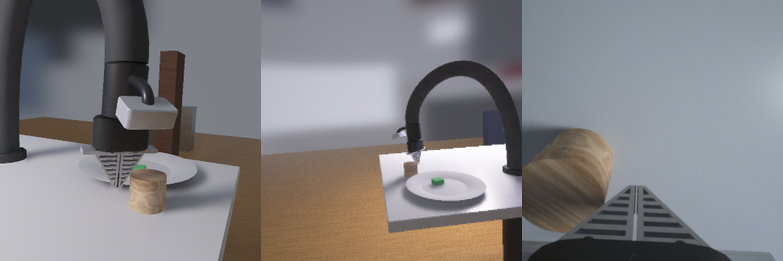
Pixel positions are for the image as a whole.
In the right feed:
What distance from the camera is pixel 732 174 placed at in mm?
175

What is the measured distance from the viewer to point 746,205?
189mm

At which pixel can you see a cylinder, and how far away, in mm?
[564,181], 104 mm

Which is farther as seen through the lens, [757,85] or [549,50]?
[757,85]

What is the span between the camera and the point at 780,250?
0.217m

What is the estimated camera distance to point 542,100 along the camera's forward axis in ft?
0.445

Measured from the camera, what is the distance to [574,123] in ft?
0.473

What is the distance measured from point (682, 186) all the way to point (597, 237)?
10.7 centimetres

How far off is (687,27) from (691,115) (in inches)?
2.51

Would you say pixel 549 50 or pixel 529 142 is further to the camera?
pixel 529 142

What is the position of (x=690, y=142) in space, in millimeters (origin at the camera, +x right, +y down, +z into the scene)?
(33, 11, 159)

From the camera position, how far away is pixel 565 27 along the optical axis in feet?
0.395

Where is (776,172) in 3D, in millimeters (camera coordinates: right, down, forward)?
(115, 39, 178)

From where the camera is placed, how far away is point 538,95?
13.4cm

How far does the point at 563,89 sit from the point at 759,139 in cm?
16.9

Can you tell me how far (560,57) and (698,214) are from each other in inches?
7.45

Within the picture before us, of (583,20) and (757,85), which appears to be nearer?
(583,20)

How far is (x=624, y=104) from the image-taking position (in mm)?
142
